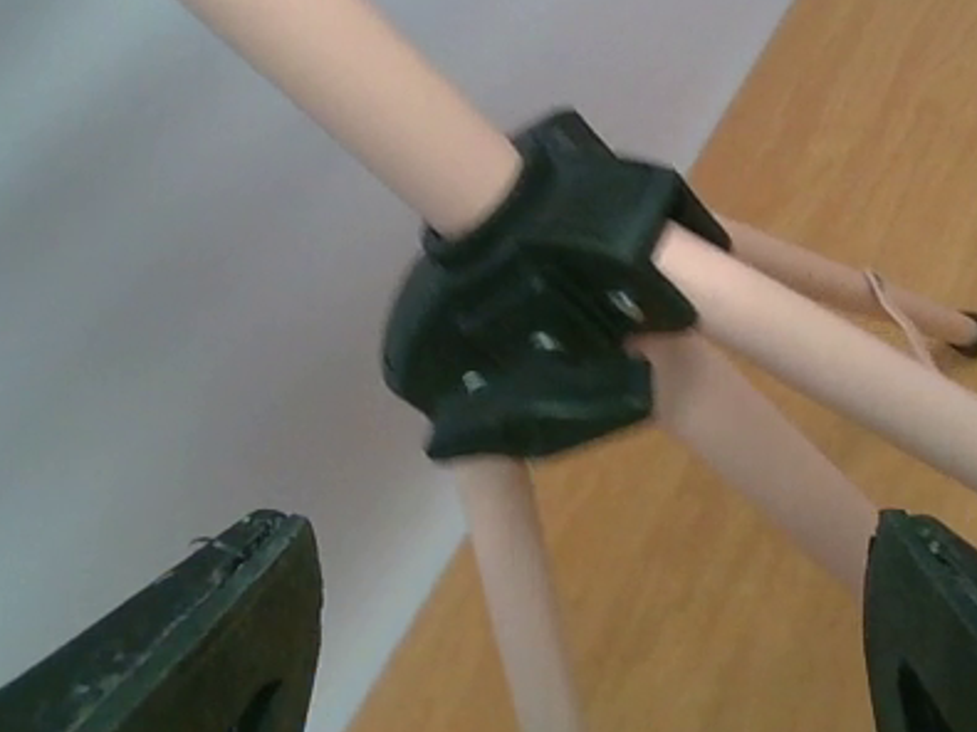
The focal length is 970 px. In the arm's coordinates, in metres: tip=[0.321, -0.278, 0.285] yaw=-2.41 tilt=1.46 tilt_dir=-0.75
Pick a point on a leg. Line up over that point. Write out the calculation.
Leg: at (498, 490)
Where the gripper would land: below the picture
Gap right in the picture ≈ -0.044 m
Gap up in the picture ≈ 0.053 m
Picture right, in the arm's axes = (cos(yaw), sin(yaw)) = (cos(-2.41), sin(-2.41)) = (-0.744, -0.668)
Picture up, in the arm's axes = (-sin(yaw), cos(yaw)) = (0.668, -0.744)
Move = gap right × picture right + gap up × picture up = -0.044 × (-0.744, -0.668) + 0.053 × (0.668, -0.744) = (0.068, -0.010) m
New position = tip + move = (0.321, -0.278) + (0.068, -0.010) = (0.389, -0.288) m
Distance to move = √(0.068² + (-0.010)²) = 0.069 m
Lined up to begin with (within 0.02 m)? 0.069 ≥ 0.02, so no
